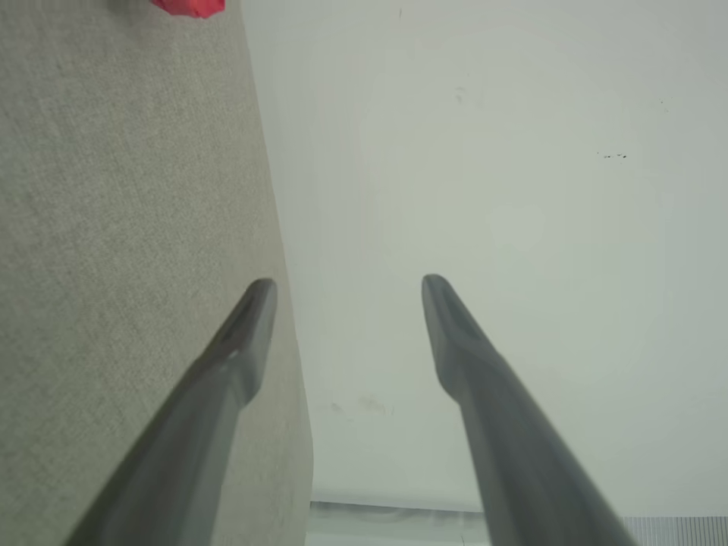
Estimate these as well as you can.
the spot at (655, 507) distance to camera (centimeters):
114.4
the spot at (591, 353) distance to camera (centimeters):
82.5
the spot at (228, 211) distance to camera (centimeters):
28.9
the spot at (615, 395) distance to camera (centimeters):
89.4
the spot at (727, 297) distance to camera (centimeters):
72.1
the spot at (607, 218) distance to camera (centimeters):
64.4
